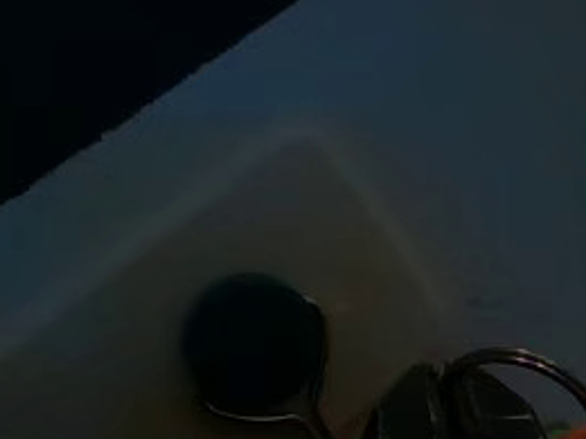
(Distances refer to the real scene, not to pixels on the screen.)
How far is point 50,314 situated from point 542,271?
0.220ft

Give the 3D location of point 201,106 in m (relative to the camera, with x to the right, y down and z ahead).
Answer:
(-0.012, -0.015, 0.124)

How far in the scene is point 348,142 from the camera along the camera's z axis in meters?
0.125

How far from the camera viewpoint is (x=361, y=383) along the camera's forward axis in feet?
0.400

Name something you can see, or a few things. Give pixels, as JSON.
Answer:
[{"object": "metal split ring", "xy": [535, 379]}]

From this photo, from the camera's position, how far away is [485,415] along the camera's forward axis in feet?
0.289

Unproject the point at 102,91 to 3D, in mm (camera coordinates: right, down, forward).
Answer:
(-24, -16, 124)

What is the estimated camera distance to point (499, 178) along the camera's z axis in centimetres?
12.8

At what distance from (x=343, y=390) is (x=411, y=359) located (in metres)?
0.010

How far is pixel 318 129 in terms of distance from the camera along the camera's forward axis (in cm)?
12.4

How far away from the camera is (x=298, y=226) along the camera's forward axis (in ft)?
0.401

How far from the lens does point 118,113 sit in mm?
123

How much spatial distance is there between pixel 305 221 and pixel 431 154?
2.0 cm

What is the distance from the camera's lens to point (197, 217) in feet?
0.396

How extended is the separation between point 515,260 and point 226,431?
4.7 centimetres
